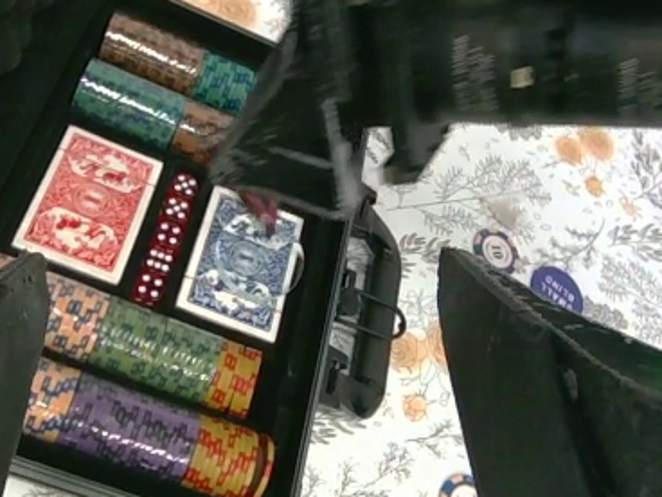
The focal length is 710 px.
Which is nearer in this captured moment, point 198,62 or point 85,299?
point 85,299

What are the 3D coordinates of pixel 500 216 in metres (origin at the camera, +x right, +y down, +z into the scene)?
(0.137, -0.027, 0.596)

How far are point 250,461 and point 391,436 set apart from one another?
126mm

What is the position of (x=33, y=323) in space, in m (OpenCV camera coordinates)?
(-0.059, 0.015, 0.135)

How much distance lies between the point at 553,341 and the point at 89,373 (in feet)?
1.041

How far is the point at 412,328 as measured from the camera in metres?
0.516

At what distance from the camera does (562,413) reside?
0.097 meters

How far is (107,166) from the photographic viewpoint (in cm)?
43.0

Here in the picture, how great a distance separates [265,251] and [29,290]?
0.322m

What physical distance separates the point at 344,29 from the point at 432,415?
1.028 ft

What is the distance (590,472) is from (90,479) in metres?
0.302

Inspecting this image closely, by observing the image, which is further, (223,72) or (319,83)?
(223,72)

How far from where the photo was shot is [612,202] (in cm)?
66.4

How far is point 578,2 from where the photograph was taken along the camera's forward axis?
0.823 ft

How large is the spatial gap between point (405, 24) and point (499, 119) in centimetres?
5.3

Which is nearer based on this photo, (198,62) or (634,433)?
(634,433)

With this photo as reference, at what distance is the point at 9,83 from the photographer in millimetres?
383

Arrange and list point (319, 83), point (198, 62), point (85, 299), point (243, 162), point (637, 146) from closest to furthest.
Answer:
1. point (319, 83)
2. point (243, 162)
3. point (85, 299)
4. point (198, 62)
5. point (637, 146)

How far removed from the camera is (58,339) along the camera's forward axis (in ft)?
1.198

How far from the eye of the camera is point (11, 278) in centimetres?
12.3

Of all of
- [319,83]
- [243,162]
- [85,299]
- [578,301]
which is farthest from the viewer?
[578,301]

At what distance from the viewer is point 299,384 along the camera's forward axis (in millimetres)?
416

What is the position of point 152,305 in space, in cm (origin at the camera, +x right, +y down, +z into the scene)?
(-10.6, 3.3, 41.3)
